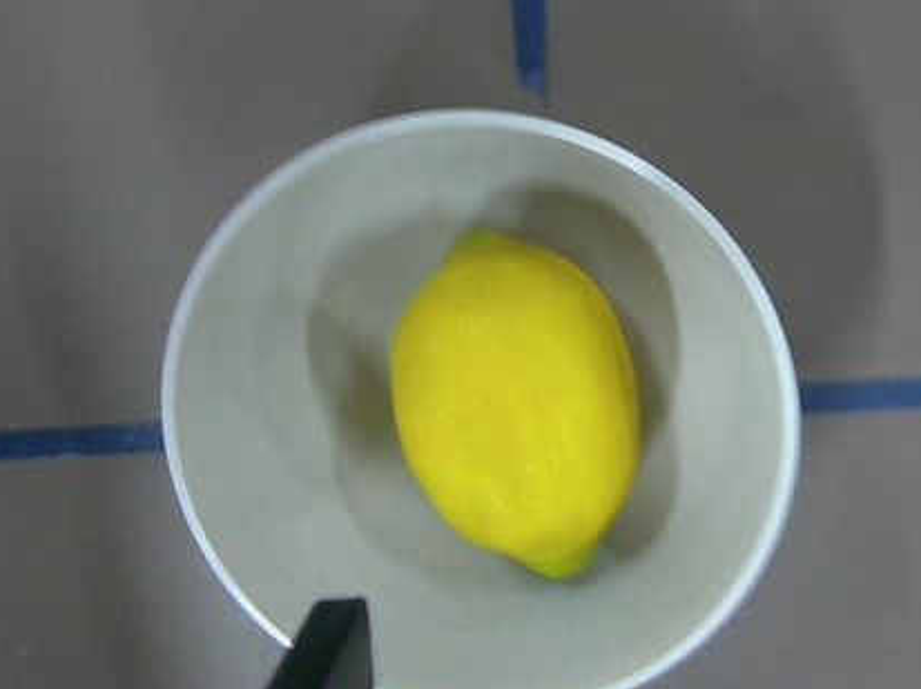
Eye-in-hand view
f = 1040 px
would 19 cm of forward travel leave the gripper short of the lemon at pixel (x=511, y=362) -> No.
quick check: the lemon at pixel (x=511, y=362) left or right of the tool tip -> Left.
